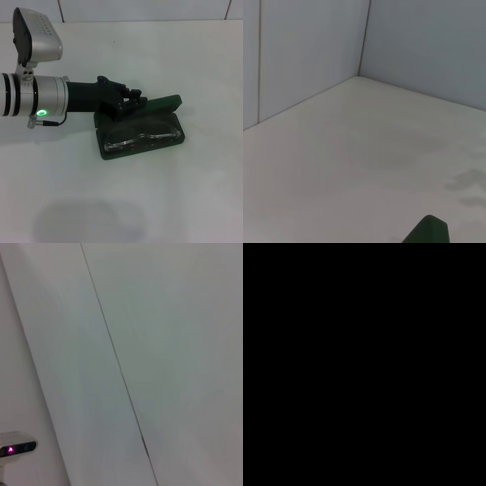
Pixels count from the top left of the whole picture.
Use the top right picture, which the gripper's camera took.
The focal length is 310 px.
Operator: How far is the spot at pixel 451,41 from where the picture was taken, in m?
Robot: 0.707 metres
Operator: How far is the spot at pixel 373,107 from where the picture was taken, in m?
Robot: 0.625 metres
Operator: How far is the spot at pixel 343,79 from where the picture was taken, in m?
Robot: 0.731 metres
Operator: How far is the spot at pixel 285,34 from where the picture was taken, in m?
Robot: 0.469 metres
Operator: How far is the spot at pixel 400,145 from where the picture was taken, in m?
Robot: 0.499 metres
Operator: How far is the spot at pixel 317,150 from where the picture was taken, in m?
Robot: 0.441 metres
